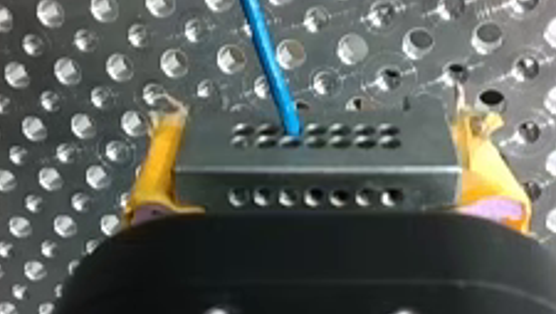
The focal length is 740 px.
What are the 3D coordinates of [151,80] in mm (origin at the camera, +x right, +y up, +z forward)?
(-42, 26, 250)

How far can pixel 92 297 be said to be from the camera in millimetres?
83

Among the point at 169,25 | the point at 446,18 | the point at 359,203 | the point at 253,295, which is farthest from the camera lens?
the point at 169,25

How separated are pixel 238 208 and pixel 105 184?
0.163 metres

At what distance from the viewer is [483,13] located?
21.3 cm

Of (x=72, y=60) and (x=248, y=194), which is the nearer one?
(x=248, y=194)

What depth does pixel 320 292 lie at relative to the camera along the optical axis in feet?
0.264

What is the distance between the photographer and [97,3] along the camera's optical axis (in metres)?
0.245

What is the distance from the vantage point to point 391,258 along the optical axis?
0.085m

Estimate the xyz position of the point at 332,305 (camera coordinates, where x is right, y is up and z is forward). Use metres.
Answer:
(0.006, -0.016, 0.079)

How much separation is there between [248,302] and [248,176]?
4.0 cm

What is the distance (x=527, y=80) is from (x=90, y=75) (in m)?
0.143

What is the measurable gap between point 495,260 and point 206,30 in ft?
0.559

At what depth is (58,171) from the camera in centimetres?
27.7

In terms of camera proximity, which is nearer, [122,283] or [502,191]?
[122,283]

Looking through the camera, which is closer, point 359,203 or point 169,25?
point 359,203

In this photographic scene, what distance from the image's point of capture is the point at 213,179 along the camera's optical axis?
0.118 metres

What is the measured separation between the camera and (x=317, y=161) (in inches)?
4.67

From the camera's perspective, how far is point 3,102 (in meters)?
0.274

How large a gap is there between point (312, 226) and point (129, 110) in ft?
0.581

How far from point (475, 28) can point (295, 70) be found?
2.22 inches

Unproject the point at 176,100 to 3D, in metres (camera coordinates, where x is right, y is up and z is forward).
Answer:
(-0.034, 0.019, 0.251)

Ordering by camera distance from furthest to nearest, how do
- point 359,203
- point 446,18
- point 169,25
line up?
point 169,25 > point 446,18 > point 359,203
